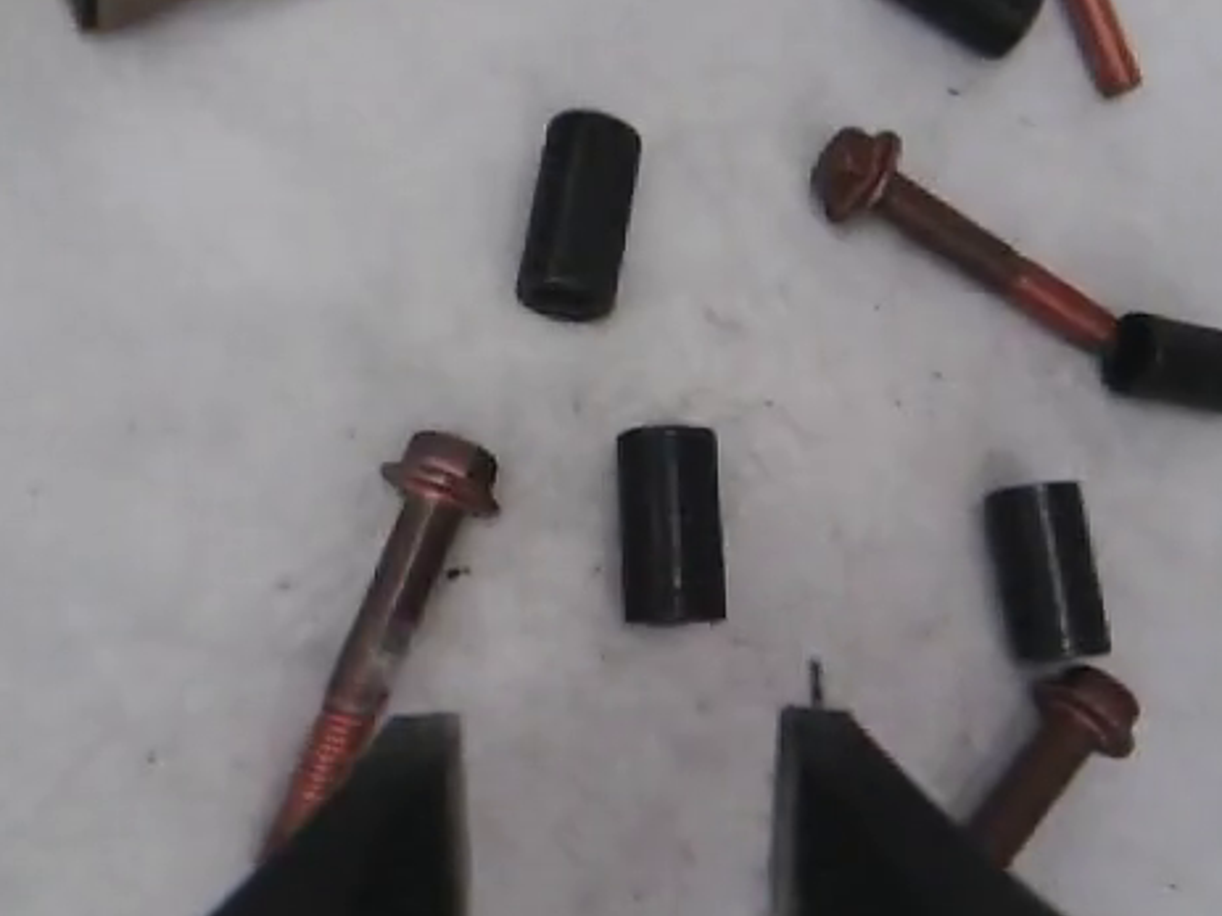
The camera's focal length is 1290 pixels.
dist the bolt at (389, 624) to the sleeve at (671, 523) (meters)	0.05
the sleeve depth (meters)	0.22
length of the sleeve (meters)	0.03
